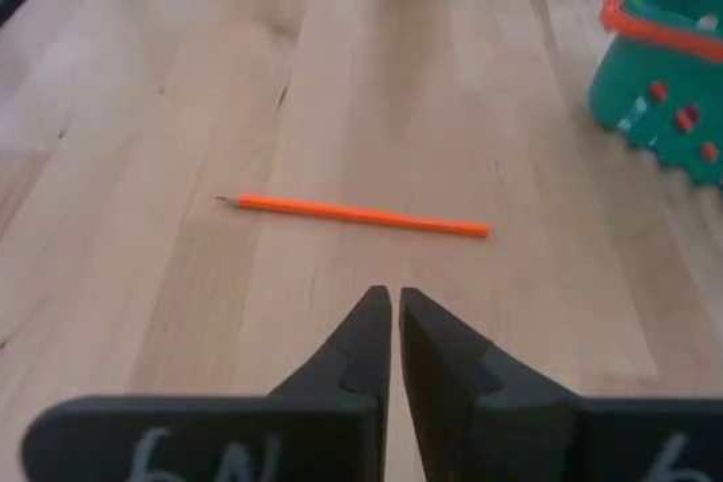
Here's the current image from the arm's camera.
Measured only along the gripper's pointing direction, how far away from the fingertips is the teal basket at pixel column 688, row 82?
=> About 21.7 cm.
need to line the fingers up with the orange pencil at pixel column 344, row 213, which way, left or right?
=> Left.
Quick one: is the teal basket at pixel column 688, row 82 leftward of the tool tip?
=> Nope.
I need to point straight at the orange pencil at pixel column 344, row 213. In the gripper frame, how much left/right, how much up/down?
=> Left 1.9 cm; down 2.6 cm.
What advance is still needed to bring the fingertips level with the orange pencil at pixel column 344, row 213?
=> About 17.0 cm.
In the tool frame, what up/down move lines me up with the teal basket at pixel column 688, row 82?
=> Up 5.3 cm.
